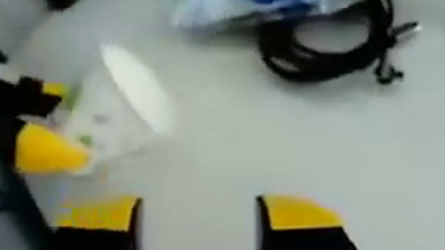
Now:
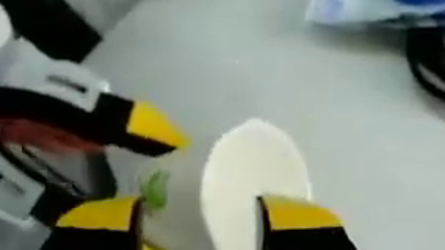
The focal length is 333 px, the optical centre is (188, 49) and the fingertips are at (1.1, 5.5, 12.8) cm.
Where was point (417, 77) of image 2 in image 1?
[268, 63]
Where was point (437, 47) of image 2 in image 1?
[287, 36]
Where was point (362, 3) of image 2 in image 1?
[222, 7]
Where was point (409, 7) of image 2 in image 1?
[262, 5]
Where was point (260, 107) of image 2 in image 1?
[139, 102]
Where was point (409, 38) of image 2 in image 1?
[262, 31]
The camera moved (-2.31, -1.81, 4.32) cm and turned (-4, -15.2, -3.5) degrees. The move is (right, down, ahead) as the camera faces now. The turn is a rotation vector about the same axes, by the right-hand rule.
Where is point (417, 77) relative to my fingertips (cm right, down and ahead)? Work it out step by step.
Same point in image 1: (268, 63)
Lens distortion: too large to triangulate
Estimated depth ~ 16.7 cm
Right of the camera ~ 13.9 cm
Down from the camera ~ 1.7 cm
From the fingertips = (right, down, depth) - fingertips = (13.9, 1.7, 16.7) - (1.1, 5.5, 12.8) = (12.8, -3.8, 3.9) cm
Is that point where the fingertips would close? no
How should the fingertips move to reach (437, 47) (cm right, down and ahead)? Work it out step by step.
Same point in image 1: (287, 36)
Lens distortion: too large to triangulate
Estimated depth ~ 16.5 cm
Right of the camera ~ 15.5 cm
Down from the camera ~ -0.1 cm
From the fingertips = (right, down, depth) - fingertips = (15.5, -0.1, 16.5) - (1.1, 5.5, 12.8) = (14.4, -5.6, 3.7) cm
Is that point where the fingertips would close? no
